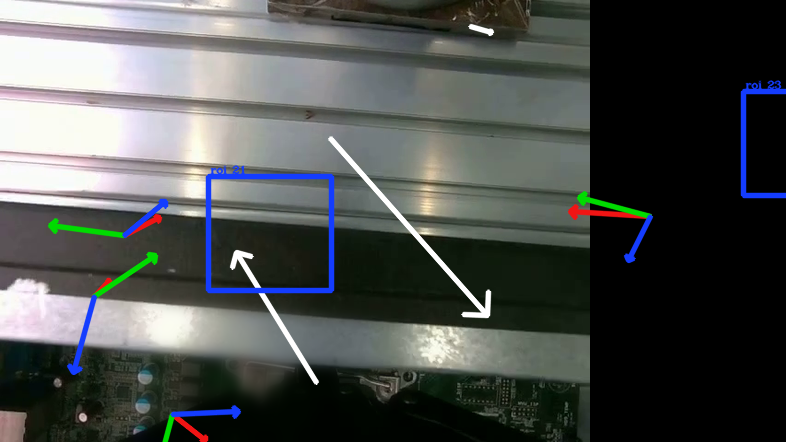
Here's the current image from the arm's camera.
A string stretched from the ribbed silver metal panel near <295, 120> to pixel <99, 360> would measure 17.8cm.
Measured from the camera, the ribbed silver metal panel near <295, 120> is 23.1cm away.
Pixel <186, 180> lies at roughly 22.9cm from the camera.
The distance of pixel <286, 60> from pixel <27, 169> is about 17.5cm.
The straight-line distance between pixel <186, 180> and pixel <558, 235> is 24.0cm.
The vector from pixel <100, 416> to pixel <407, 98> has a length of 25.3cm.
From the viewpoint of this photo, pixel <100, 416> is 19.3cm away.
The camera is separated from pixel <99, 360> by 19.4cm.
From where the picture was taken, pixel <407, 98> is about 22.6cm away.
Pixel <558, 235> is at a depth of 23.3cm.
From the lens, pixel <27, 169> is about 22.6cm away.
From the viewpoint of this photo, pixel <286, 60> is 22.5cm away.
